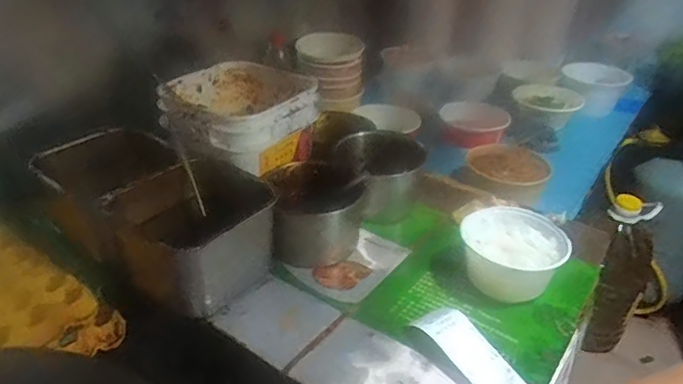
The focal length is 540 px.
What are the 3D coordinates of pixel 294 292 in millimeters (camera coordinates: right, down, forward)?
(-65, 140, 745)

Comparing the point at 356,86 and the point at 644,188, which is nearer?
the point at 356,86

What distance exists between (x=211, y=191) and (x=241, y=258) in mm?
106

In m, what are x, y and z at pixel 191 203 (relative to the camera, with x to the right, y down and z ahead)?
(-0.214, 0.017, 0.768)

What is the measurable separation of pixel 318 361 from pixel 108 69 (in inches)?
42.69

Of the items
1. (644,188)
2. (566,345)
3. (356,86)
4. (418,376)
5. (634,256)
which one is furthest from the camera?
(644,188)

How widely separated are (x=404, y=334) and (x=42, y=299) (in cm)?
50.7

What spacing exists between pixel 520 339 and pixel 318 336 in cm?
25.3

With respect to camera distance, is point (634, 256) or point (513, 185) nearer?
point (513, 185)

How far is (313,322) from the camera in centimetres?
69.6

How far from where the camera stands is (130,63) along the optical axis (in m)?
1.382

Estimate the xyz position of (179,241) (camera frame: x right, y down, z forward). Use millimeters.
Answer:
(-235, 73, 783)

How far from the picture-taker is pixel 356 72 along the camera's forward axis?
4.346ft

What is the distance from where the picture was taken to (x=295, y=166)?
0.845m

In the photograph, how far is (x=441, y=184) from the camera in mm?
1014

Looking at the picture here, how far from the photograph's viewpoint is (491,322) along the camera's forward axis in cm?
69.4

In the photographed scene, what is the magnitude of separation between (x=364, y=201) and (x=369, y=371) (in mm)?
305

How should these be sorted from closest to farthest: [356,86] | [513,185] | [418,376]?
1. [418,376]
2. [513,185]
3. [356,86]

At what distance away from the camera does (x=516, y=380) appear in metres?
0.600

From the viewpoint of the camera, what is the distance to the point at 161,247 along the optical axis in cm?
63.1

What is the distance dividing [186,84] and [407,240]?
1.456ft

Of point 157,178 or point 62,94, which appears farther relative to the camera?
point 62,94

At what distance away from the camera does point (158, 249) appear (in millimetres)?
634
